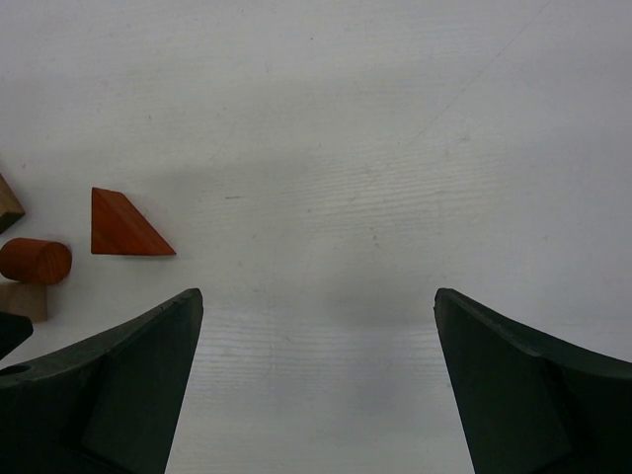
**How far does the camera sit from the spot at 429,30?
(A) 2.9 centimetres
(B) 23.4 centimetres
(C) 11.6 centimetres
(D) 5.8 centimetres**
(B) 23.4 centimetres

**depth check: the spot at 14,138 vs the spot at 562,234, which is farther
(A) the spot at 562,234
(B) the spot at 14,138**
(B) the spot at 14,138

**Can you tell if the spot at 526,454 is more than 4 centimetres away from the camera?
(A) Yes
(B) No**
(A) Yes

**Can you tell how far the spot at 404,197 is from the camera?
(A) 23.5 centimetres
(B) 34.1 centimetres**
(A) 23.5 centimetres

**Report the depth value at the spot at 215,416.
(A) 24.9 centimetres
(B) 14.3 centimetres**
(A) 24.9 centimetres

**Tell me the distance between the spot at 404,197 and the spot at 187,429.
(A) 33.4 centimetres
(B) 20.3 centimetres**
(B) 20.3 centimetres

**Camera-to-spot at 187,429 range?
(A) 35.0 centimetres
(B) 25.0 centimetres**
(B) 25.0 centimetres

